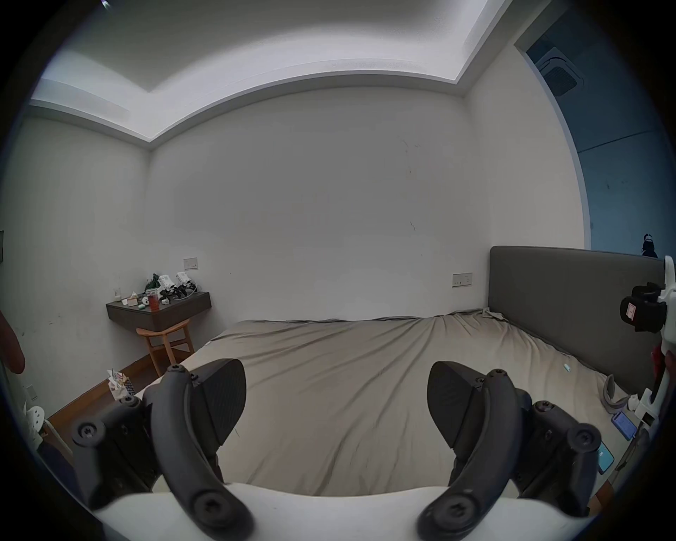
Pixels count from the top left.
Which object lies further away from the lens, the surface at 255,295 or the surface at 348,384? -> The surface at 255,295
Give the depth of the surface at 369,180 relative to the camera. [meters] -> 1.28 m
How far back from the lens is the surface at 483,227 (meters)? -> 1.25 m
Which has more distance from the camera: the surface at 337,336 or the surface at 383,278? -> The surface at 383,278
